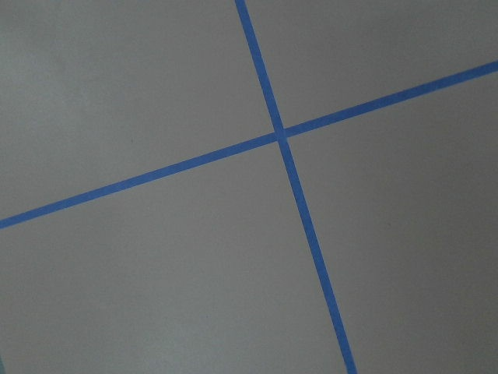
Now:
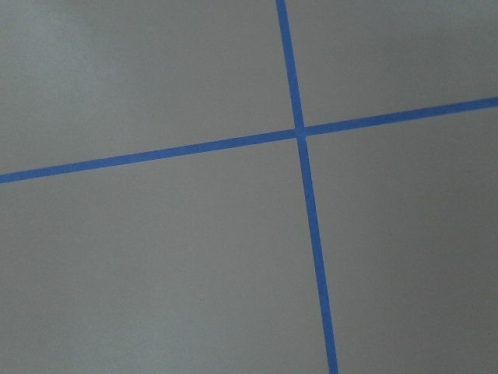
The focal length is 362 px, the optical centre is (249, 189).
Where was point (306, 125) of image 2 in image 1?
[285, 126]
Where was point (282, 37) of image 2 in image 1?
[247, 40]
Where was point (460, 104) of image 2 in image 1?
[442, 80]
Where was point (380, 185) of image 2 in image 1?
[370, 176]
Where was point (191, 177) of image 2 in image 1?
[179, 196]
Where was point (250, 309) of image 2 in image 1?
[258, 319]
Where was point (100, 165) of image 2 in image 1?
[89, 198]
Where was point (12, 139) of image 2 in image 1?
[2, 185]
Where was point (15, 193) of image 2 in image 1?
[14, 237]
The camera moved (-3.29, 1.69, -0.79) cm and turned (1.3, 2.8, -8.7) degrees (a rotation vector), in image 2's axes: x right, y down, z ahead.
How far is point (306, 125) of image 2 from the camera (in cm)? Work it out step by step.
Match in image 1: (285, 126)
Lens distortion: small
Without the rotation = (285, 126) rotated by (-1.3, -2.8, 8.7) degrees = (276, 139)
Shift in x = 276 - 306 = -30 px
Pixels from centre = 276 - 249 = 27 px
Depth = (focal length * move right - pixels from centre * move ahead) / shift = (362 * (-3.29) - 27 * (-0.79)) / (-30) = (-1190.98 - (-21.33)) / (-30) = -1169.65 / (-30) = 39.0 cm
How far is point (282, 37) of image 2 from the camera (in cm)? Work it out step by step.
Match in image 1: (247, 40)
Lens distortion: small
Without the rotation = (247, 40) rotated by (-1.3, -2.8, 8.7) degrees = (251, 50)
Shift in x = 251 - 282 = -31 px
Pixels from centre = 251 - 249 = 2 px
Depth = (focal length * move right - pixels from centre * move ahead) / shift = (362 * (-3.29) - 2 * (-0.79)) / (-31) = (-1190.98 - (-1.58)) / (-31) = -1189.4 / (-31) = 38.4 cm
